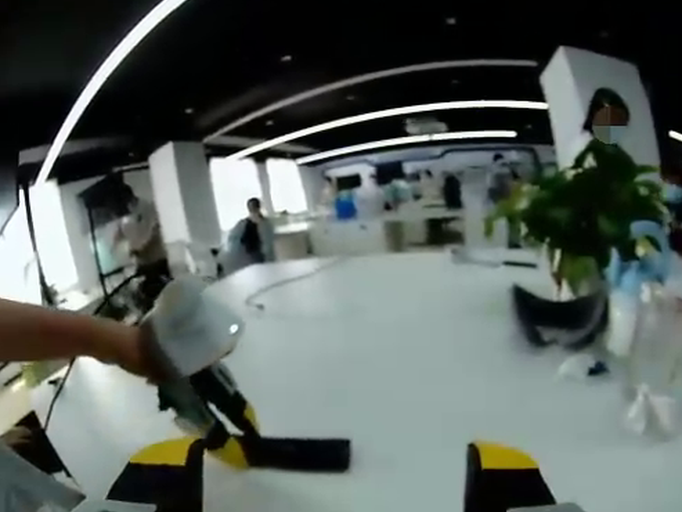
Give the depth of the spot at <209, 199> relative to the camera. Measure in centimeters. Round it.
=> 445 cm
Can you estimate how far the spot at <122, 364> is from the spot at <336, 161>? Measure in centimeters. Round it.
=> 589 cm
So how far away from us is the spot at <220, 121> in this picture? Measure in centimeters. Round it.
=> 385 cm
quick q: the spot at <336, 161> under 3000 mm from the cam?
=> no
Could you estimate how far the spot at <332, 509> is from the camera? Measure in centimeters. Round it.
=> 18 cm
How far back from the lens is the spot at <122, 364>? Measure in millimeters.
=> 189 mm
